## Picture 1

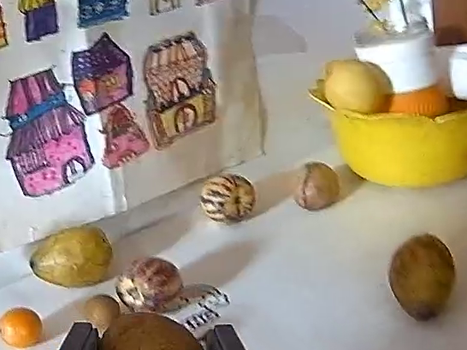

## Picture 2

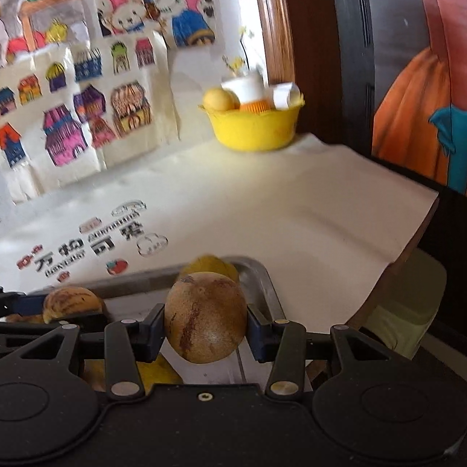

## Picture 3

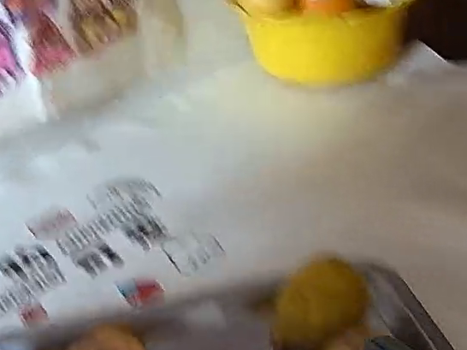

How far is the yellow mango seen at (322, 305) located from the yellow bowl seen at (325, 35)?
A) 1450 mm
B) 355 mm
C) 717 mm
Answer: B) 355 mm
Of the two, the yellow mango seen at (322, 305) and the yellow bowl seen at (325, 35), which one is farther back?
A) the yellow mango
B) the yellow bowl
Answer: B) the yellow bowl
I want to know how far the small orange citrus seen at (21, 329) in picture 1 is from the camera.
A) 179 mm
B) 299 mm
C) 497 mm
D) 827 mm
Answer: C) 497 mm
